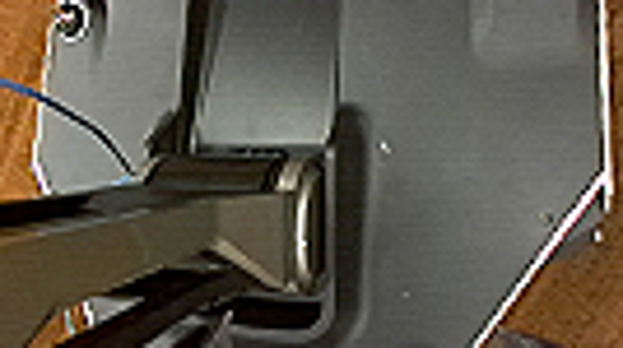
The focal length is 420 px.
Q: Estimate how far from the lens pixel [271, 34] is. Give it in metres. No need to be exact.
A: Its depth is about 0.48 metres.
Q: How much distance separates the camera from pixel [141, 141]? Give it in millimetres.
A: 498 millimetres, roughly.
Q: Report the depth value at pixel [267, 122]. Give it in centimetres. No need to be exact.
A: Its depth is about 48 centimetres.
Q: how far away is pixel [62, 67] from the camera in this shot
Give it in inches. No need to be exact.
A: Roughly 21 inches from the viewpoint.
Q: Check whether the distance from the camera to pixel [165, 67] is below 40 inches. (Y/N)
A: Y
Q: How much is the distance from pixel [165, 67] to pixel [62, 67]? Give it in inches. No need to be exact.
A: Best guess: 6 inches.
